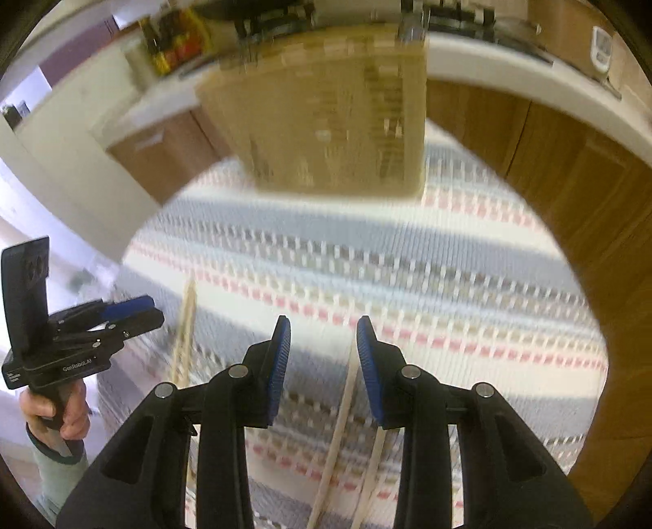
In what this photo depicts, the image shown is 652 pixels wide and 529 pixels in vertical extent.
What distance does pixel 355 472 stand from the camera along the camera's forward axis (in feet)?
0.446

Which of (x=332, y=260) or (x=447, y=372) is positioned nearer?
(x=447, y=372)

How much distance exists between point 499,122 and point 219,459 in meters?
0.469

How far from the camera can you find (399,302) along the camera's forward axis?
18.7 centimetres

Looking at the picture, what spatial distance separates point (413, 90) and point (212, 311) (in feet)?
0.819

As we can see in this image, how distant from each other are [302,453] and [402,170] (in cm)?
24.4

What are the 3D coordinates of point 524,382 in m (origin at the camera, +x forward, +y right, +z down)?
(0.131, 0.153, 0.091)

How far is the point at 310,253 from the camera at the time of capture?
0.741 ft

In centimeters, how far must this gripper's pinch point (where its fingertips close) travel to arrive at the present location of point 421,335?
8.4

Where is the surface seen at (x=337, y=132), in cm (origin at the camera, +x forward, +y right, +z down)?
(17.3, 0.9, -10.2)

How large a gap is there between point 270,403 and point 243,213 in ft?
0.784

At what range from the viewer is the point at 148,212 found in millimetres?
711

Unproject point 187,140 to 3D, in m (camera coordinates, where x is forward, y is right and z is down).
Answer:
(0.456, -0.311, -0.283)

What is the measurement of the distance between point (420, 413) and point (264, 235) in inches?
8.77

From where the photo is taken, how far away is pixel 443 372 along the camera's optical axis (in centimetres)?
15.5

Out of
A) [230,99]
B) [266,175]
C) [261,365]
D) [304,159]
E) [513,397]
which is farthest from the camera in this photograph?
[266,175]

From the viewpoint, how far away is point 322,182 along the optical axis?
234 mm

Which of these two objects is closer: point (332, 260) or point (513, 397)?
point (513, 397)

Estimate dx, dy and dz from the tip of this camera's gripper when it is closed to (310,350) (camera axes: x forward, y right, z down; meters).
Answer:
(0.058, -0.013, 0.030)

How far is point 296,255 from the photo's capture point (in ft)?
0.750

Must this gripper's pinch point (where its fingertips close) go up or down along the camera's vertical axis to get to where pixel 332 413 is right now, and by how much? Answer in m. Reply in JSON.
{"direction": "down", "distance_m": 0.073}

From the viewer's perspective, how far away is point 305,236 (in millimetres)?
236

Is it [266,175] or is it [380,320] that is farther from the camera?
[266,175]

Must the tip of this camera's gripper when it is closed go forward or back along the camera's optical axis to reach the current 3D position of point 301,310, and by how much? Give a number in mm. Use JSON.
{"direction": "forward", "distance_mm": 75}

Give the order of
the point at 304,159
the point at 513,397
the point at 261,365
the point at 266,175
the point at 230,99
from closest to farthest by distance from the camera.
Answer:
the point at 261,365 < the point at 513,397 < the point at 230,99 < the point at 304,159 < the point at 266,175

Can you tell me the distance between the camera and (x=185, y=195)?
0.321 metres

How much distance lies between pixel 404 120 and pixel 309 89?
0.229 feet
